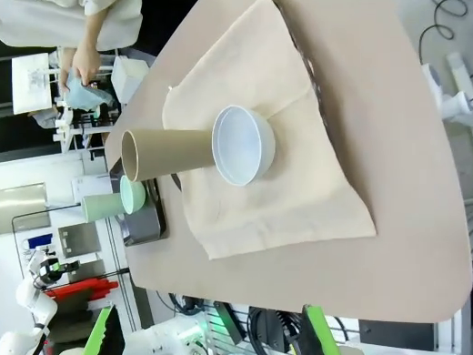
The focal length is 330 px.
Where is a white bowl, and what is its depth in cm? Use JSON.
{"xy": [242, 137], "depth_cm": 49.4}
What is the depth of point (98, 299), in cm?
438.2
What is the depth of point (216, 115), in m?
0.565
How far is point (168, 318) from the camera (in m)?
3.682
